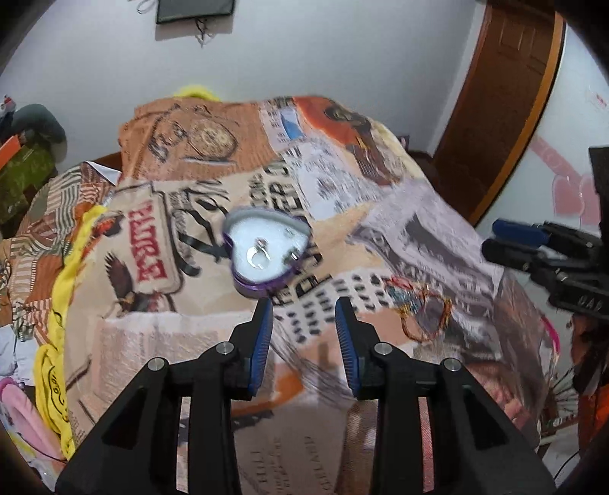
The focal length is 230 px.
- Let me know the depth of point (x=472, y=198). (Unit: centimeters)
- About 159.9 cm
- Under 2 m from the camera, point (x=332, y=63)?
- Yes
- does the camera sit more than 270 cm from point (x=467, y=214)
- No
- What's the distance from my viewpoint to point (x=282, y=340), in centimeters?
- About 20.4 cm
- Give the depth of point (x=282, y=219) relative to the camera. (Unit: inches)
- About 10.8 in
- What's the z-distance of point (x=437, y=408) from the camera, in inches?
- About 2.1 in
